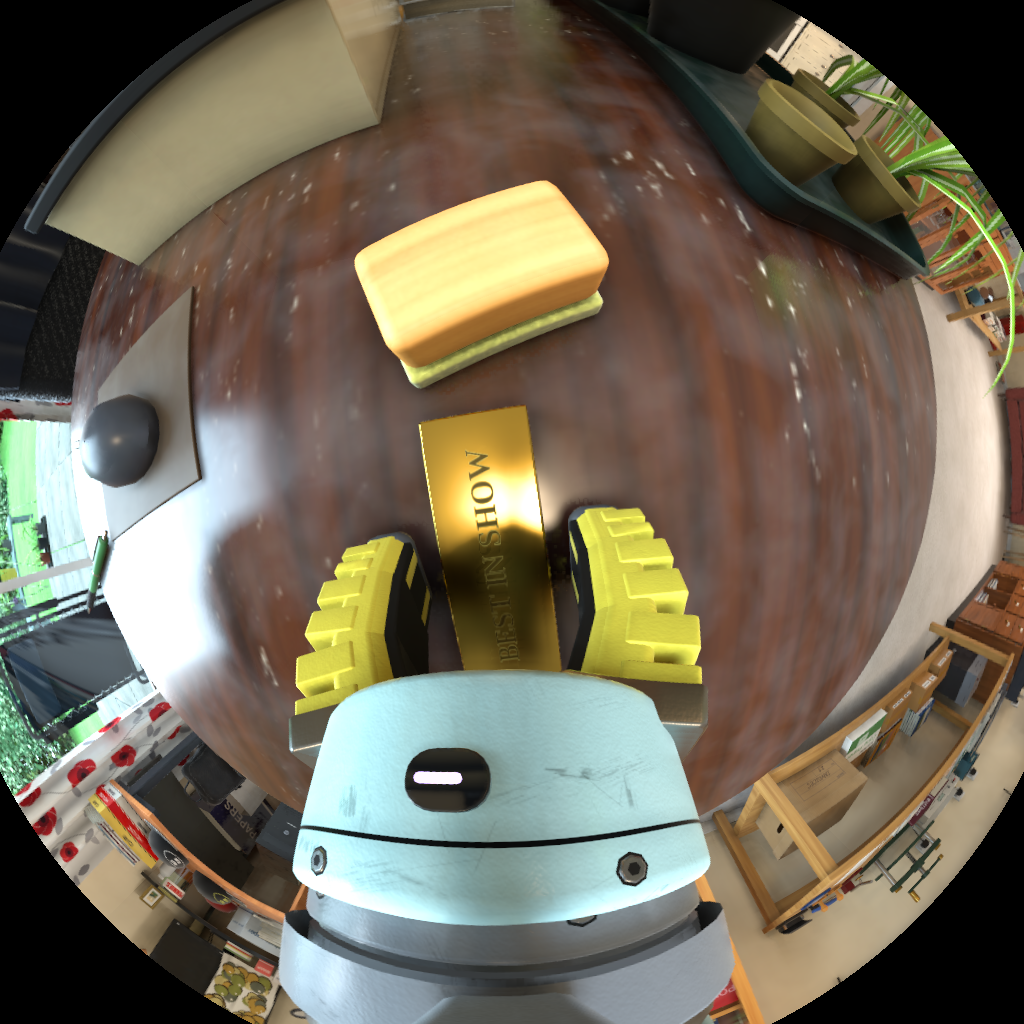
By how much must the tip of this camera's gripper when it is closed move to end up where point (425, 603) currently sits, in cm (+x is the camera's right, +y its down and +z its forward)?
(-2.5, 1.2, 0.2)

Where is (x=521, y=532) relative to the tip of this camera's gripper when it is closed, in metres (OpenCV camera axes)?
(0.009, -0.014, 0.008)

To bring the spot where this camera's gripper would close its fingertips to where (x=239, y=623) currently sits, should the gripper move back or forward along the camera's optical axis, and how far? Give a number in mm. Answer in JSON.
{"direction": "forward", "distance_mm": 24}

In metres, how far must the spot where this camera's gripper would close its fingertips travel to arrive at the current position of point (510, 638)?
0.031

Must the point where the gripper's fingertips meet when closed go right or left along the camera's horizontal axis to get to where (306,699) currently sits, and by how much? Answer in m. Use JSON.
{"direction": "left", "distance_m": 0.038}

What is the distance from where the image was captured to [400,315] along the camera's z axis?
8.5 centimetres

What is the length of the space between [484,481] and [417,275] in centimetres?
7.3

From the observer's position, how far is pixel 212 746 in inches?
6.10

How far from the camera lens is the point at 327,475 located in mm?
131

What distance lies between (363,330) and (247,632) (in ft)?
0.536

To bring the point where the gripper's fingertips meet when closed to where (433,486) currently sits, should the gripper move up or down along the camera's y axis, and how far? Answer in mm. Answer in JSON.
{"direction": "up", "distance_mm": 30}

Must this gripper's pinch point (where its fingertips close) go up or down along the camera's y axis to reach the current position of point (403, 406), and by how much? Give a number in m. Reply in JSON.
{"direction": "up", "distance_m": 0.063}

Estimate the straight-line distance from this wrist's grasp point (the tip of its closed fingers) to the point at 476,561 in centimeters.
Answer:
1.2

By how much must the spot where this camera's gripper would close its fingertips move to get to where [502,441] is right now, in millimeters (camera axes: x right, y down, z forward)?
(2, -46, 5)

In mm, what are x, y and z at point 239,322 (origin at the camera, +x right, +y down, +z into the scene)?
(-143, -99, 122)

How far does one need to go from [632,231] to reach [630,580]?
0.154 meters

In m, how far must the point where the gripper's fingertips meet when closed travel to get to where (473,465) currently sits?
0.039

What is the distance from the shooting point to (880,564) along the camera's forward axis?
0.134 metres

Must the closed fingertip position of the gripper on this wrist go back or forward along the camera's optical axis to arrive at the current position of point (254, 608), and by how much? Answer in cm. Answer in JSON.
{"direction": "forward", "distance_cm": 2.2}

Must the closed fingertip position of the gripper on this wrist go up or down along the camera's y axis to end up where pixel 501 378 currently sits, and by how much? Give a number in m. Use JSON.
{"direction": "up", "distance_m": 0.072}
